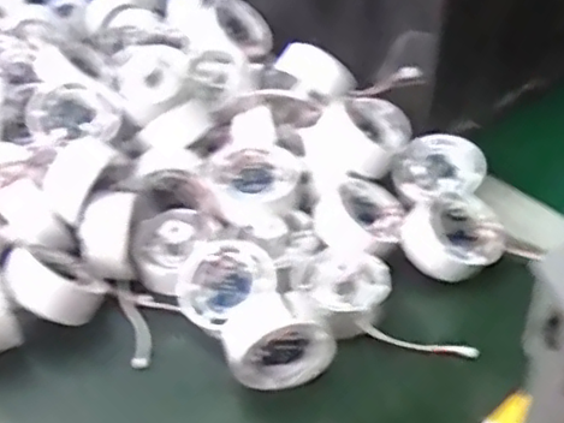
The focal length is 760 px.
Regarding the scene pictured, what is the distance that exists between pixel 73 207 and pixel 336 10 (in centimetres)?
25.2

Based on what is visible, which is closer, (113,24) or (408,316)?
(408,316)

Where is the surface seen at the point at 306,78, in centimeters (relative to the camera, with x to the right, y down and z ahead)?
(1.8, -9.7, 56.7)

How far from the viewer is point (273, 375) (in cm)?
40.7

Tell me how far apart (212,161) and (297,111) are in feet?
0.34

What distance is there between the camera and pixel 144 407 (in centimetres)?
41.8

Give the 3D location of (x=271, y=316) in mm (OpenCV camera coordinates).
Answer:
(-6, 54, 388)

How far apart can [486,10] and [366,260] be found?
0.649ft

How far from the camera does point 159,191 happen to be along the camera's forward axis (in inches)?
19.50

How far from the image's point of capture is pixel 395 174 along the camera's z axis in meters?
0.52

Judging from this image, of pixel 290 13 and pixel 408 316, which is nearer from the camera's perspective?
pixel 408 316

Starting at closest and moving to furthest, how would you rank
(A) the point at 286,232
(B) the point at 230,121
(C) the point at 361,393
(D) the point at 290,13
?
(C) the point at 361,393 < (A) the point at 286,232 < (B) the point at 230,121 < (D) the point at 290,13

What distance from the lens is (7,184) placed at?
48.9 centimetres

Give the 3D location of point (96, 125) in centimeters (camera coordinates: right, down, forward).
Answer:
(-12.3, -5.7, 50.6)

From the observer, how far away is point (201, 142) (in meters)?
0.52

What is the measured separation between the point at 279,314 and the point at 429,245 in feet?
0.37

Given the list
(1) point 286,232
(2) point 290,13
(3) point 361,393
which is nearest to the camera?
(3) point 361,393

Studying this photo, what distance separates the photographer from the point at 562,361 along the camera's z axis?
184 millimetres

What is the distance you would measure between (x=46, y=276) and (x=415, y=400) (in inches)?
8.66

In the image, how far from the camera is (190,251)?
466mm

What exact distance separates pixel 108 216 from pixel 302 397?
158 millimetres

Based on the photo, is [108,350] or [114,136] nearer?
[108,350]

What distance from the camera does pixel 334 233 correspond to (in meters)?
0.48
